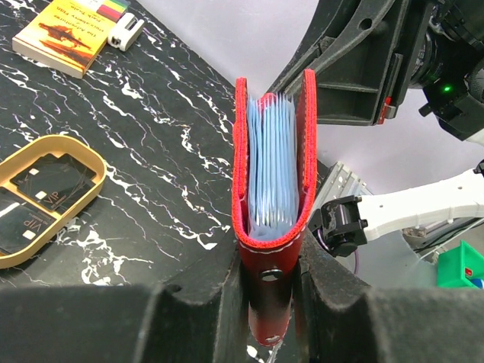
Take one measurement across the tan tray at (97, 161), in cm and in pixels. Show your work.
True size ≈ 11.8 cm
Edge pixels: (3, 161), (51, 239)
Size in pixels = √((51 - 3)² + (239 - 161)²) = 92 px
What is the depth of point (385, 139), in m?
0.776
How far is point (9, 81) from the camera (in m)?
0.510
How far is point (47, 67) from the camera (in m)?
0.559
